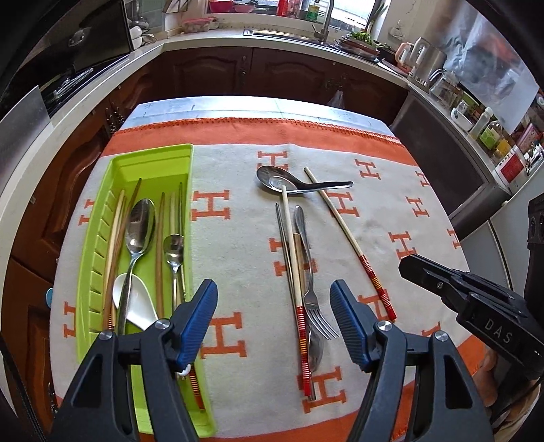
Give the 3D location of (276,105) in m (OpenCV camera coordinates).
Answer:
(0.013, -0.280, 0.408)

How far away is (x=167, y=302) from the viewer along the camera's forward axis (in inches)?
6.93

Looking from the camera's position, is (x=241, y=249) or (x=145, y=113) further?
(x=145, y=113)

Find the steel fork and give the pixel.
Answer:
[311, 292]

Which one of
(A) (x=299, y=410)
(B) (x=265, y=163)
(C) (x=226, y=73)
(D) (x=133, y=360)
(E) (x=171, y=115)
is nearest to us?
(D) (x=133, y=360)

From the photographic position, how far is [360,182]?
0.31m

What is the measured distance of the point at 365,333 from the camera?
0.07 meters

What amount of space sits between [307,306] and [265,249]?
2.94 inches

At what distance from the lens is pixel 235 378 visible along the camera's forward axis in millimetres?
154

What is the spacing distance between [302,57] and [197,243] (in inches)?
32.14

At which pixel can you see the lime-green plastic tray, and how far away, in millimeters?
[150,160], 227 millimeters

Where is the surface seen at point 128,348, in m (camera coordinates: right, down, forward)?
(-0.058, 0.048, 0.060)

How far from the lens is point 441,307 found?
0.712 feet

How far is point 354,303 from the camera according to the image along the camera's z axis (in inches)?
3.61

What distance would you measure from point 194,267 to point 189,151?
14.1 cm

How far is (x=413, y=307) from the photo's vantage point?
0.21 meters

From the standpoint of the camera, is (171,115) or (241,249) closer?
(241,249)

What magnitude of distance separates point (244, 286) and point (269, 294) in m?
0.03

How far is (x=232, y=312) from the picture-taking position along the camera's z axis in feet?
0.61
